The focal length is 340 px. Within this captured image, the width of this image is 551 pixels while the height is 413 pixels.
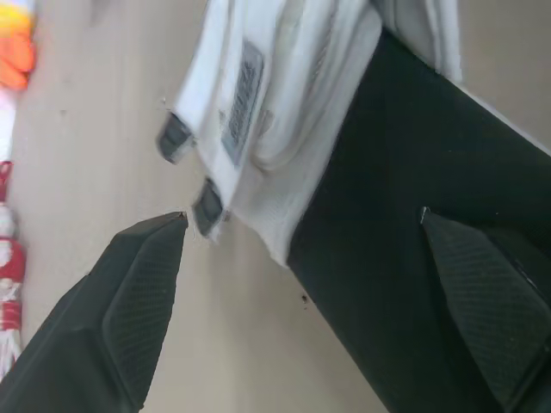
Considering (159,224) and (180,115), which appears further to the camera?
(180,115)

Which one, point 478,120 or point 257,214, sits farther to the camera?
point 257,214

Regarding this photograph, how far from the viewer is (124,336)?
61 millimetres

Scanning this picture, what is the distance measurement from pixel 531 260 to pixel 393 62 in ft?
0.220

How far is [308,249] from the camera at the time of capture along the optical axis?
0.119m

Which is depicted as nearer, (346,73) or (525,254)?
(525,254)

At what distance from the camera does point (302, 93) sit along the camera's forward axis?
102 millimetres

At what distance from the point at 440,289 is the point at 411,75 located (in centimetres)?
6.3

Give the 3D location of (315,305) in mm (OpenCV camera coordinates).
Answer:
(14, 34, 118)

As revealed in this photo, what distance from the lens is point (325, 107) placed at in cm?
10.9

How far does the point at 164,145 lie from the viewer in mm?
137

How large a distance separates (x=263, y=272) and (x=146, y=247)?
0.239ft

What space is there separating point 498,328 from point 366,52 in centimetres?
8.2

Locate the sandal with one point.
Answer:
[371, 163]

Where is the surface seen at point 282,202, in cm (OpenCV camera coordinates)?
(0.2, -0.1, 12.2)

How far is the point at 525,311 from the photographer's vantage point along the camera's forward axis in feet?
0.203

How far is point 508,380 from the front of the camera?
6.7 centimetres

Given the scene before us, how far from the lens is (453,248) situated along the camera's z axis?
0.276ft
